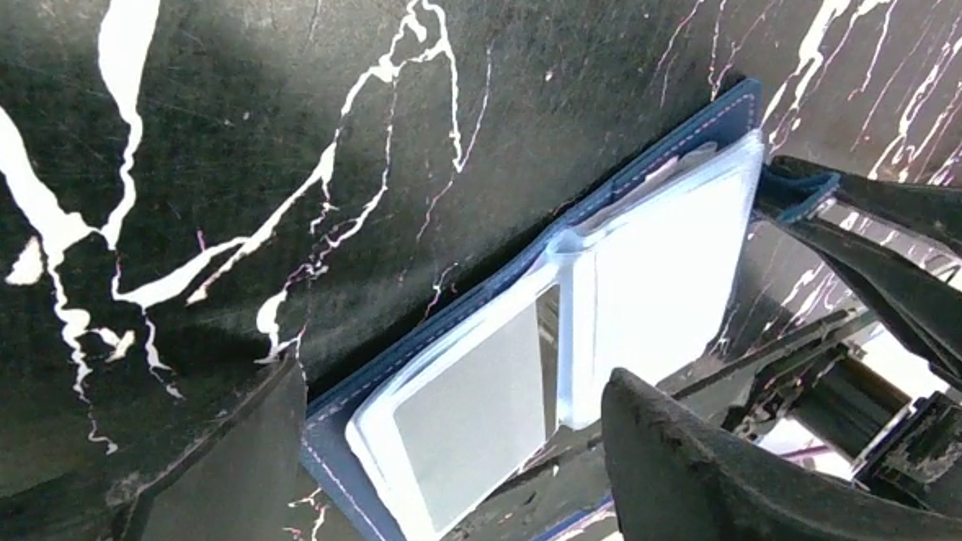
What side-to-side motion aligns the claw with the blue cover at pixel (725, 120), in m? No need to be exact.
right 0.08 m
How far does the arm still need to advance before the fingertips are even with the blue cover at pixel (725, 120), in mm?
about 80 mm
